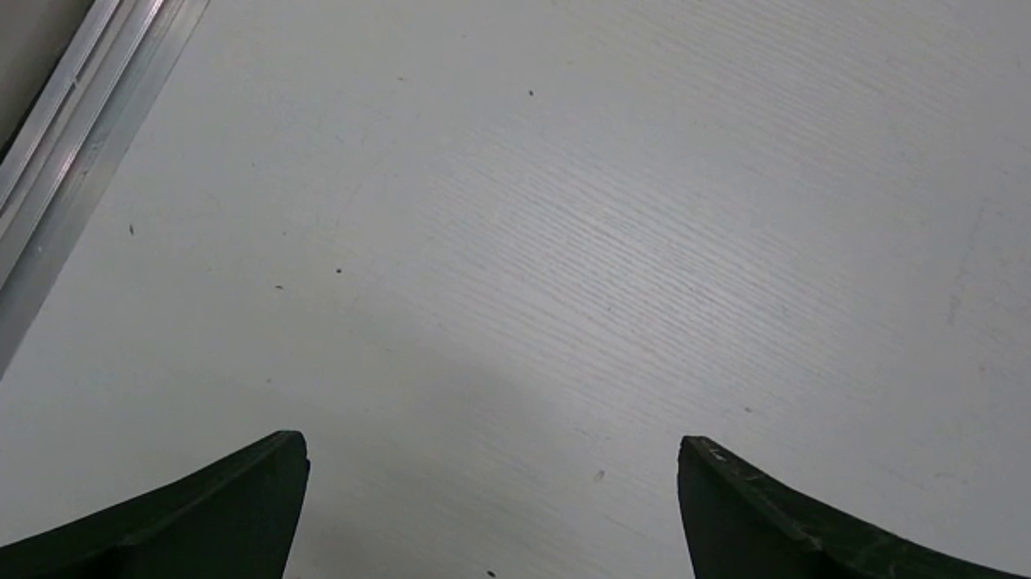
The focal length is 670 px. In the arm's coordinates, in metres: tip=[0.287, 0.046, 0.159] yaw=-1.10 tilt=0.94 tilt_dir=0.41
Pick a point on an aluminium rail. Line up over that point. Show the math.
Aluminium rail: at (82, 147)
Going straight down, the gripper lands at: (471, 429)
Offset right in the image ≈ -0.176 m
Offset up in the image ≈ 0.126 m
Image right, in the arm's axes = (cos(yaw), sin(yaw)) = (cos(-1.10), sin(-1.10)) = (0.454, -0.891)
Image up, in the arm's axes = (-sin(yaw), cos(yaw)) = (0.891, 0.454)
Move = offset right · image right + offset up · image up = -0.176 · (0.454, -0.891) + 0.126 · (0.891, 0.454) = (0.032, 0.214) m
New position = tip + move = (0.287, 0.046) + (0.032, 0.214) = (0.319, 0.260) m
Length of the move = √(0.032² + 0.214²) = 0.216 m
Lined up before the move (within 0.02 m)? 0.216 ≥ 0.02, so no
